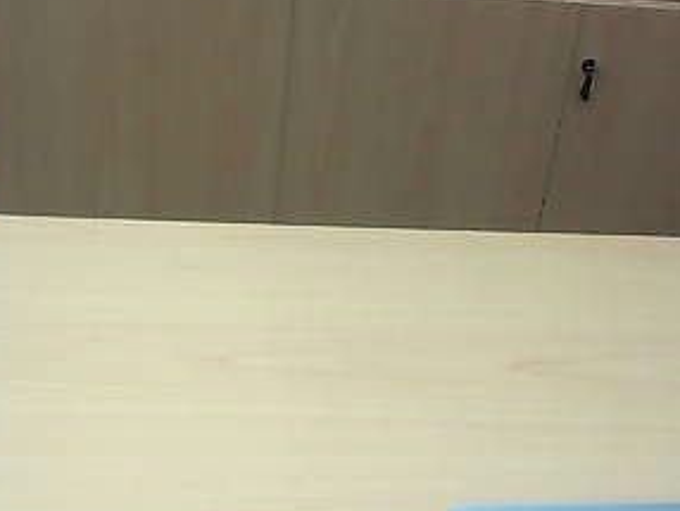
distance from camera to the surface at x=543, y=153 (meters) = 2.077
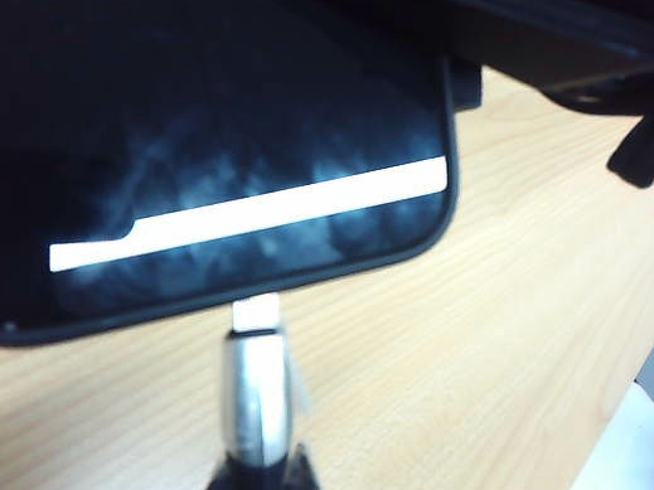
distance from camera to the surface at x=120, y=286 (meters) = 0.074
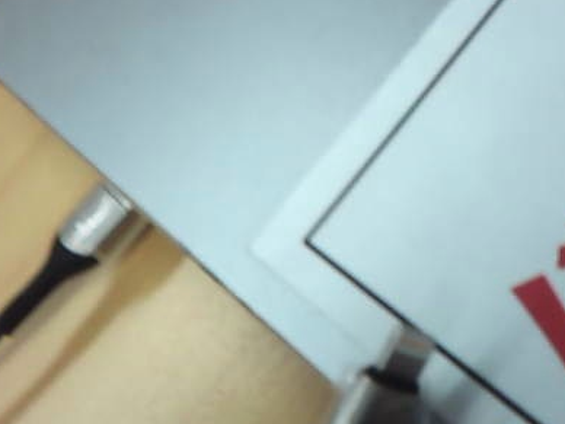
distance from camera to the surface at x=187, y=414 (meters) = 0.133
